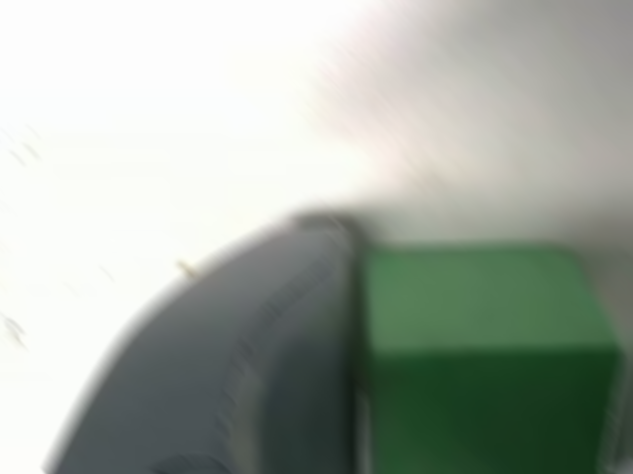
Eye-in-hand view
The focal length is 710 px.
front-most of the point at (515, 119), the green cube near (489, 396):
green cube near (489, 396)
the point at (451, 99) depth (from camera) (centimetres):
13.3
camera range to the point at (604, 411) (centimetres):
11.0
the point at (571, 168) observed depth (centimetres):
13.7
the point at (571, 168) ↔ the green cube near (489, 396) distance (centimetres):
5.1
